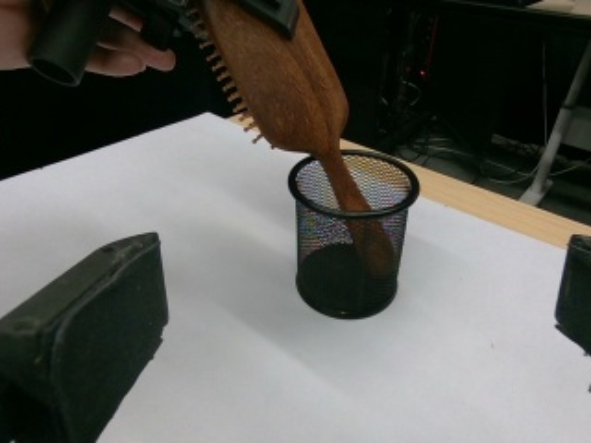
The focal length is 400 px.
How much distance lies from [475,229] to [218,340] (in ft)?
0.857

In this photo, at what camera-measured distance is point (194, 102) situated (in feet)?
2.730

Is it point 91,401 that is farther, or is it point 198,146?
point 198,146

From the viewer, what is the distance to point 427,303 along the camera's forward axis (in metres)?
0.307

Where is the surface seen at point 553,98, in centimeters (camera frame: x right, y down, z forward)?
(105.1, -50.1, 155.4)

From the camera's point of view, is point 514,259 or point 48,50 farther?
point 514,259

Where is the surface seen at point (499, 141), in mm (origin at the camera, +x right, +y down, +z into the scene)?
(1001, -393, 1893)

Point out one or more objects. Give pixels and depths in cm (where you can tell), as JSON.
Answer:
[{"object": "handle", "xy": [353, 209]}, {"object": "cup", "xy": [340, 277], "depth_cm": 28.1}]

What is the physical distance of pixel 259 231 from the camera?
0.389 m

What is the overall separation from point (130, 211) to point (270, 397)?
0.840 ft

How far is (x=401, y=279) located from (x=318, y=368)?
0.360 ft

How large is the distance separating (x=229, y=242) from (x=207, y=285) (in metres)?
0.055

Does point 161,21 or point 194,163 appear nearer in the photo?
point 161,21

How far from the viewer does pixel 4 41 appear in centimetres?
23.9

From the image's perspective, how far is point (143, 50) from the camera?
28.0cm

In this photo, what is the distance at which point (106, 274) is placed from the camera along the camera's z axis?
0.220ft

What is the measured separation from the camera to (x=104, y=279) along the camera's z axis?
2.59 inches

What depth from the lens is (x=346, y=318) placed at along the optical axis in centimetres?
29.7
